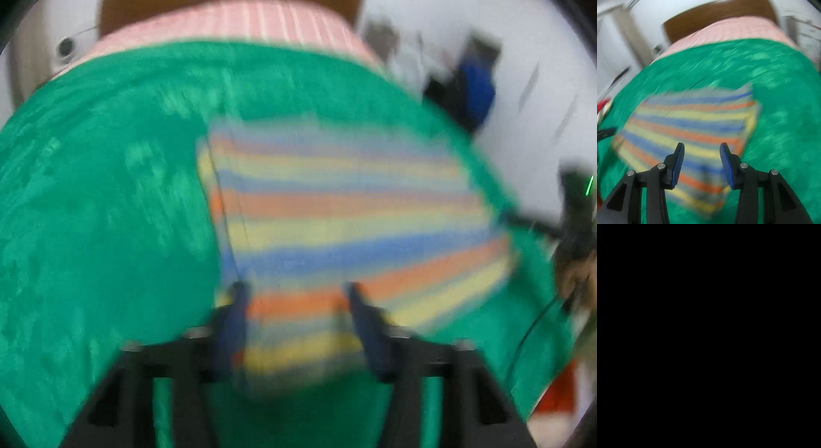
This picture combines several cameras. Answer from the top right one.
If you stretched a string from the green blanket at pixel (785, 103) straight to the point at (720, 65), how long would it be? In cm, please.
It comes to 27.7 cm.
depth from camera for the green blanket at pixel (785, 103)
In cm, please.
Close to 17.8 cm.
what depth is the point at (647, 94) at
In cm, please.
40.5 cm or so.
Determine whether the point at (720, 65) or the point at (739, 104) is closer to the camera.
Should be the point at (739, 104).
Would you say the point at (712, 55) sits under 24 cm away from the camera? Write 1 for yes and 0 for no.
0
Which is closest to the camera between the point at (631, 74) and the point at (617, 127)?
The nearer one is the point at (617, 127).
